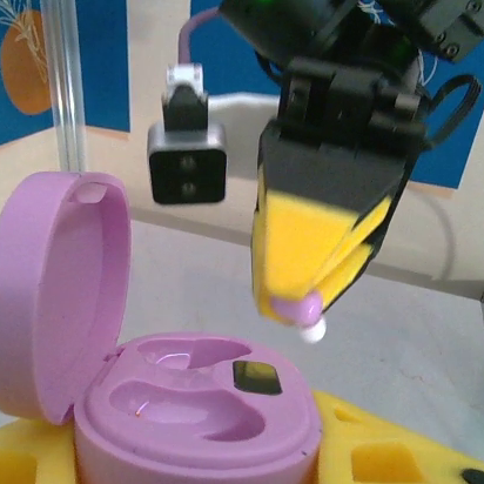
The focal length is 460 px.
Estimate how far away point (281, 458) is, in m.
0.062
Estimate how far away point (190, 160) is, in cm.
23.7
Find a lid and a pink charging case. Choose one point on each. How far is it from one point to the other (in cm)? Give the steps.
Lid: at (52, 301), depth ~ 8.0 cm
Pink charging case: at (176, 417), depth ~ 7.4 cm
Offset in the image plane ~ 2.8 cm
Depth offset = 8.0 - 7.4 = 0.6 cm
Distance = sqrt(offset in the image plane**2 + depth offset**2) = sqrt(2.8**2 + 0.6**2) = 2.9 cm
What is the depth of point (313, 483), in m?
0.065
